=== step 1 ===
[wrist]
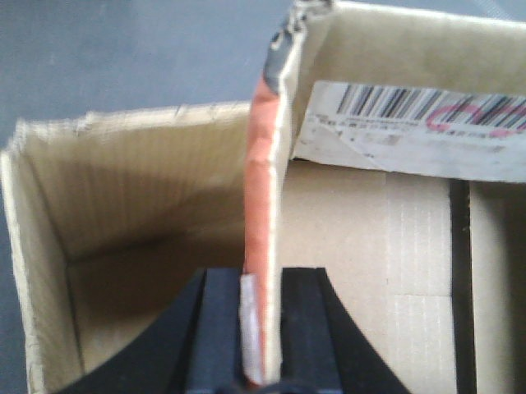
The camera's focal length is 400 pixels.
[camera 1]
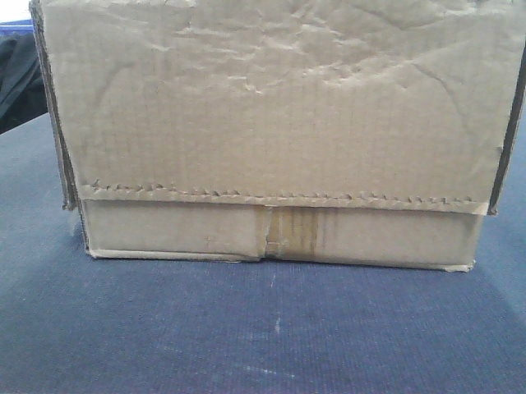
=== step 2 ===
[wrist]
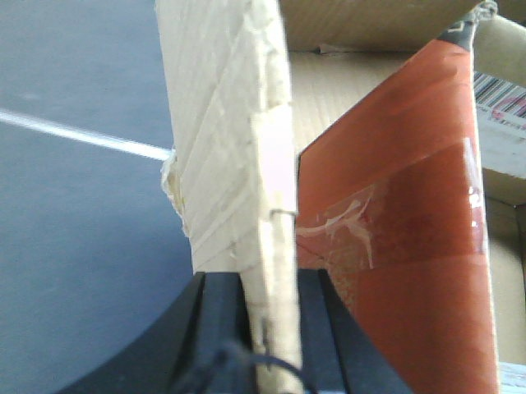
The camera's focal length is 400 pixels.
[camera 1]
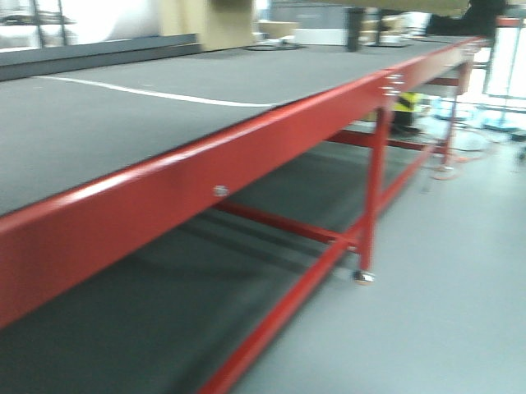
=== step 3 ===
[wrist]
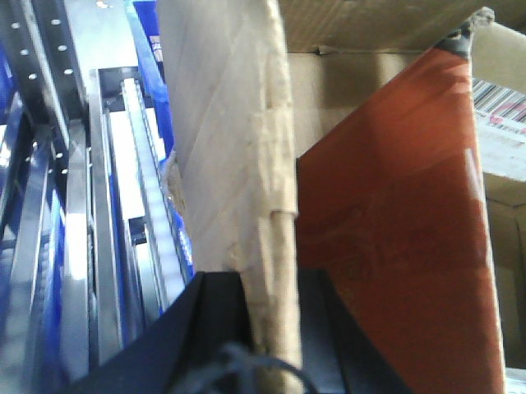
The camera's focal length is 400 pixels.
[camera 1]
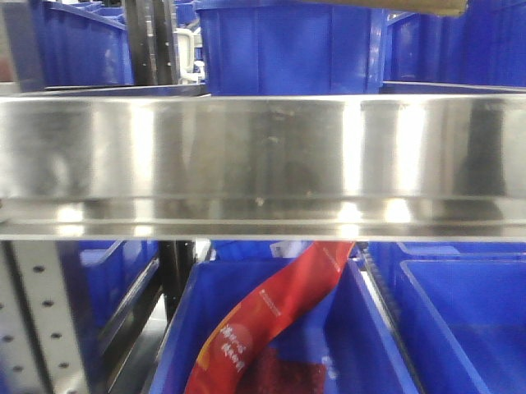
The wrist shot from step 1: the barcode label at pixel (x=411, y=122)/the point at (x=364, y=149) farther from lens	point at (x=364, y=149)
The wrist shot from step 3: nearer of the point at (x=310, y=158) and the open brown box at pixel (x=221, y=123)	open brown box at pixel (x=221, y=123)
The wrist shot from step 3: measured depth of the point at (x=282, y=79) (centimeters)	8
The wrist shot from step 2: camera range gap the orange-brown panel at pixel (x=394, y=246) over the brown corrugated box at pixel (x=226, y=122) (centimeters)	6
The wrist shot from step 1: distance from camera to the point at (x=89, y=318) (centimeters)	36
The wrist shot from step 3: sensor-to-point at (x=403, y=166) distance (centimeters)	17
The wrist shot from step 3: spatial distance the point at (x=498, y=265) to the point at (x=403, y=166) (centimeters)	25
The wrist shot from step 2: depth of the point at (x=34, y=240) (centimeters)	51
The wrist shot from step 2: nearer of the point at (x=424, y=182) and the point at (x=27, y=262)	point at (x=424, y=182)
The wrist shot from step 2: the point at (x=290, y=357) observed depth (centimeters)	7
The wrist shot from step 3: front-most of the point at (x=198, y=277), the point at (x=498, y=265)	point at (x=198, y=277)
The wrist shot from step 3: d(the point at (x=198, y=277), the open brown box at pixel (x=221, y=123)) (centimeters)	4
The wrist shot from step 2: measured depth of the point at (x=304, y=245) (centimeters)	25
